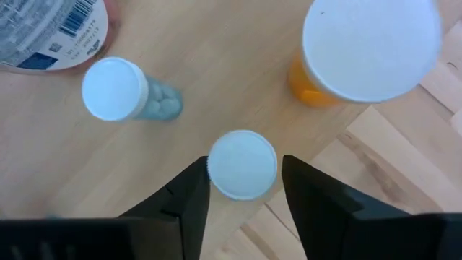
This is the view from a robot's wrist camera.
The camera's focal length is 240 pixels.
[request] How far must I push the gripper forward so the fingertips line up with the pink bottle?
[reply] about 34 millimetres
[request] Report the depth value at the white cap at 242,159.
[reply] about 92 millimetres
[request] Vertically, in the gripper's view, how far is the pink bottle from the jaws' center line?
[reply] 59 millimetres up
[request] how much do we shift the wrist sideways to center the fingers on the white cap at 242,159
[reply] 5 millimetres left
